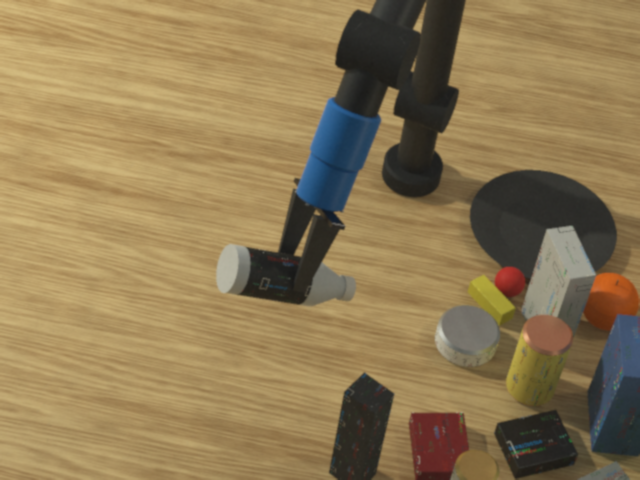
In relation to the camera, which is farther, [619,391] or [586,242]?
[586,242]

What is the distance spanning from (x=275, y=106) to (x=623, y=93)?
0.56 metres

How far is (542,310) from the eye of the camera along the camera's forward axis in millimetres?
2106

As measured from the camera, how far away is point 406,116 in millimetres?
2203

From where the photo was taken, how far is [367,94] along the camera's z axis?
1.70m

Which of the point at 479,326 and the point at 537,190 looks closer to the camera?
the point at 479,326

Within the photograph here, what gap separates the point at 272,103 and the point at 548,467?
738 mm

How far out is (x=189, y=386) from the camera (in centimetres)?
204.7

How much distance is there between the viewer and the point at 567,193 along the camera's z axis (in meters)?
2.33

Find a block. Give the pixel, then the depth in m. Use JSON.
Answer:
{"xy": [491, 299], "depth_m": 2.160}

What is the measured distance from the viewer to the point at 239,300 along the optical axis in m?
2.15

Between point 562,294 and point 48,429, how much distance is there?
0.68 metres

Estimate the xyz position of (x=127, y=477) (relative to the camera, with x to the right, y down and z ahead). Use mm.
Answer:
(-240, 296, 1949)

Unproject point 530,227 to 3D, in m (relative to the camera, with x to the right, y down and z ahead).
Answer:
(0.308, -0.018, 2.284)

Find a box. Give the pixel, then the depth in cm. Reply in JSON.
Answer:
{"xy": [617, 392], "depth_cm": 193.9}

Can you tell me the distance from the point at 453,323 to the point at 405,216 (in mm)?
228

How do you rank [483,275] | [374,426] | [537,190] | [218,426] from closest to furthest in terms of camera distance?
[374,426] < [218,426] < [483,275] < [537,190]

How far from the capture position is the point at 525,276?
2204 millimetres

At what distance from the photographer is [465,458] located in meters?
1.86
